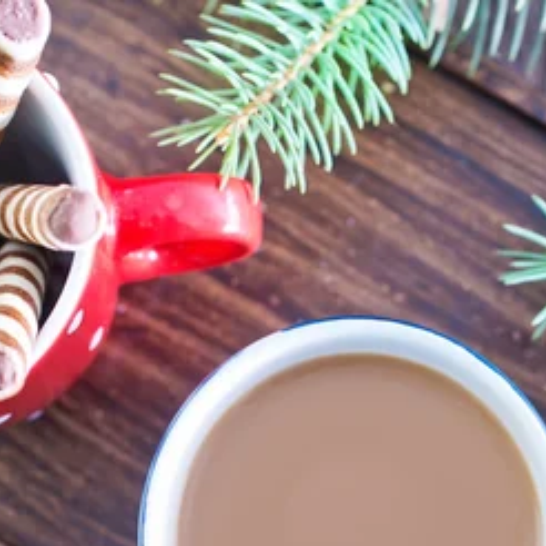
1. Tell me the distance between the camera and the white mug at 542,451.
14.8 inches
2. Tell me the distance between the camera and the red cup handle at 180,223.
14.5 inches
